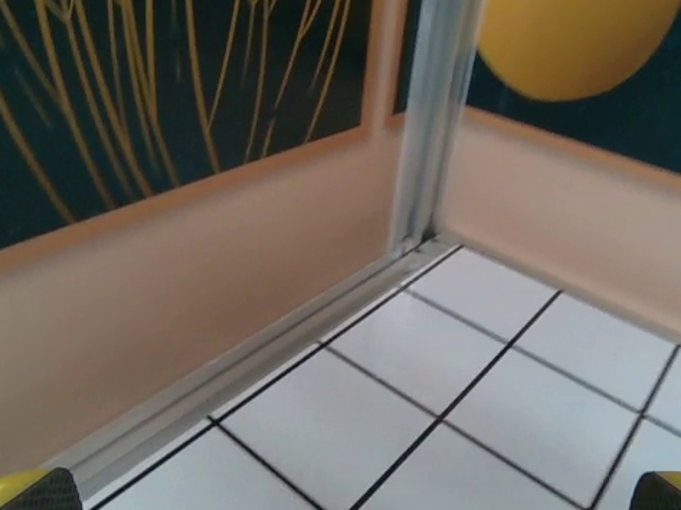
Question: The surface at [485, 326] is less than 0.9 metres from camera, true?
Answer: Yep

Question: Determine whether the surface at [520, 500] or the surface at [483, 404] is closer to the camera.
Answer: The surface at [520, 500]

Question: Now determine: the surface at [625, 418] or the surface at [29, 82], which is farther from the camera?
Answer: The surface at [625, 418]

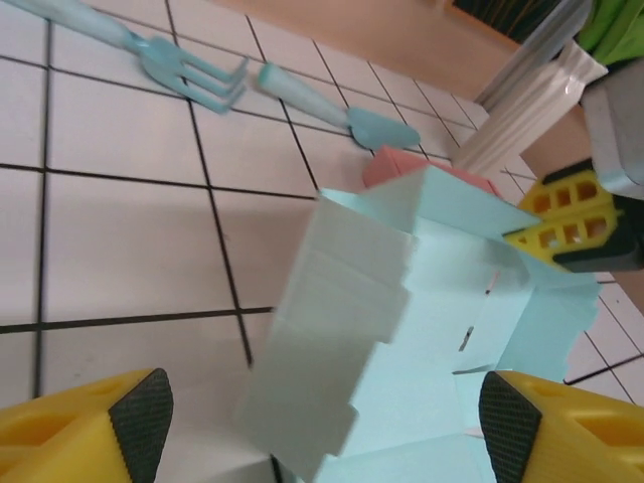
Question: The surface at [28, 376] is less than 0.091 metres from camera, true?
Answer: Nope

Question: Determine whether the surface at [476, 270] or the surface at [634, 283] is closer to the camera.
Answer: The surface at [476, 270]

Question: Now determine: the surface at [336, 350] or the surface at [418, 43], which is farther from the camera?
Answer: The surface at [418, 43]

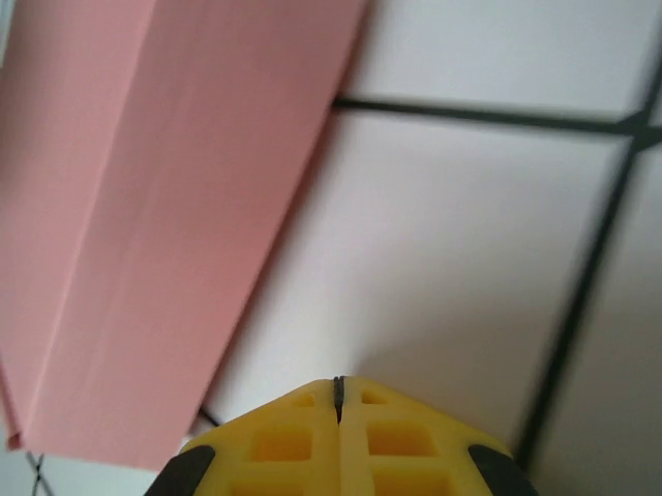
Question: The surface at [584, 284] is less than 0.2 metres from camera, true?
Answer: Yep

